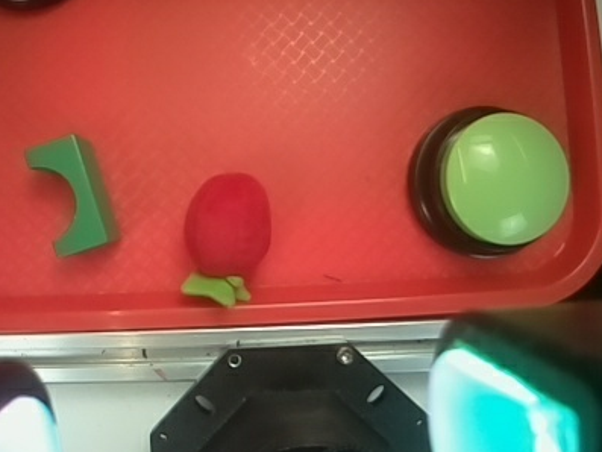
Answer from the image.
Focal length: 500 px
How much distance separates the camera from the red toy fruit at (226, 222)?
24.5 centimetres
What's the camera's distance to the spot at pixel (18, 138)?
26.9 centimetres
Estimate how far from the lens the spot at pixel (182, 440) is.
25.8 centimetres
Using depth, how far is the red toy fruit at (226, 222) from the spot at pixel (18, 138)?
13.6 centimetres
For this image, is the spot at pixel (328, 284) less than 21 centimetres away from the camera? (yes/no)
No
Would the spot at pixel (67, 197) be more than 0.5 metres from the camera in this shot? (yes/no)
No
